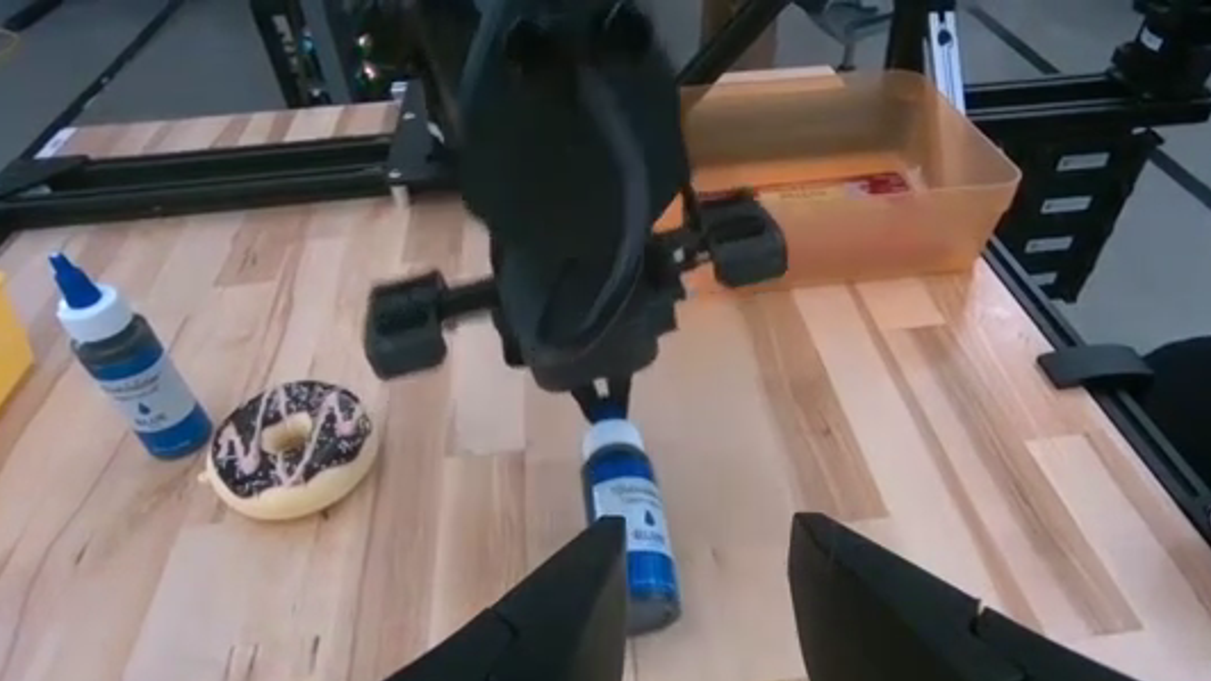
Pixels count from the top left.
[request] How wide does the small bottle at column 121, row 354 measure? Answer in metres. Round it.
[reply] 0.03 metres
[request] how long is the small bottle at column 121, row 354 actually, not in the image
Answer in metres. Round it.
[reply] 0.12 metres
